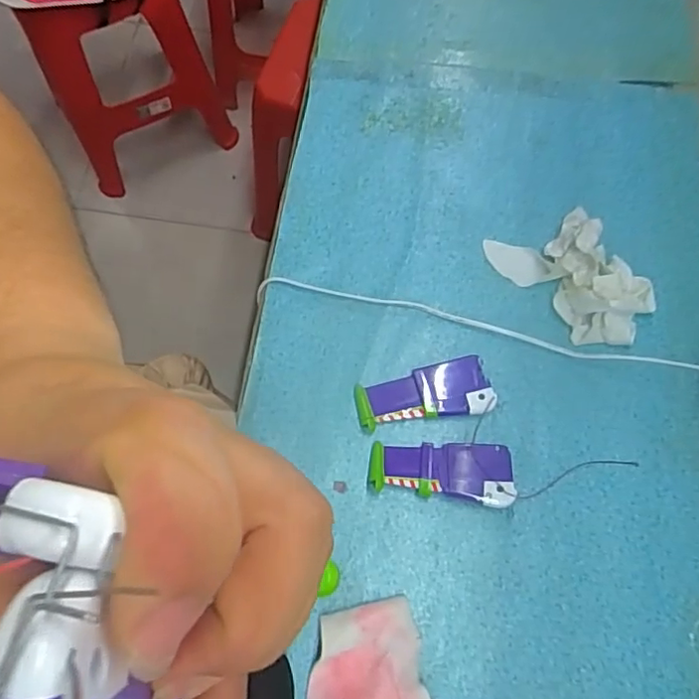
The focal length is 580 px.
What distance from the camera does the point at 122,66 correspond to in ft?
5.314

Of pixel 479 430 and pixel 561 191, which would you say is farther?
pixel 561 191

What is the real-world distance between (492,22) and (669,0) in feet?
0.675

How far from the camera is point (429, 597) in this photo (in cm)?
47.1

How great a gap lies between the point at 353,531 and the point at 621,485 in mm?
231

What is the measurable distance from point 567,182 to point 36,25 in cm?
102.0

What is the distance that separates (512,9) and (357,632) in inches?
26.14

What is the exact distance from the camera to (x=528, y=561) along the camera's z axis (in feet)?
1.563

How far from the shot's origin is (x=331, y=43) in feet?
2.159

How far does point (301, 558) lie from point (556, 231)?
525 mm

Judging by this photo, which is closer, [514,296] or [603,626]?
[603,626]

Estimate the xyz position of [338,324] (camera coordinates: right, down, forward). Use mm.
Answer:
(-11, -24, 550)

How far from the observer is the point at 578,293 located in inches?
20.84

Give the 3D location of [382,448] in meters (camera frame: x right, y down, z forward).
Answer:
(0.029, 0.086, 0.507)

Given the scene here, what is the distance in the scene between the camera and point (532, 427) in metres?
0.516

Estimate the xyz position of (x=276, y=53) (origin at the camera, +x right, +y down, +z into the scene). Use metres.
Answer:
(-0.130, -0.530, 1.041)

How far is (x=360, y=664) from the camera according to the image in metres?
0.442

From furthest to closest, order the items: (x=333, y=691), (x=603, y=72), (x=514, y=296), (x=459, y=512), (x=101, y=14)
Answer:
1. (x=101, y=14)
2. (x=603, y=72)
3. (x=514, y=296)
4. (x=459, y=512)
5. (x=333, y=691)

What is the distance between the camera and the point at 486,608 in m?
0.467

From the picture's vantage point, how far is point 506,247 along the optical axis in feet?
1.873

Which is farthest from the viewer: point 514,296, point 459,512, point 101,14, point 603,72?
point 101,14

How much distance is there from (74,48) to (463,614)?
1.208 m
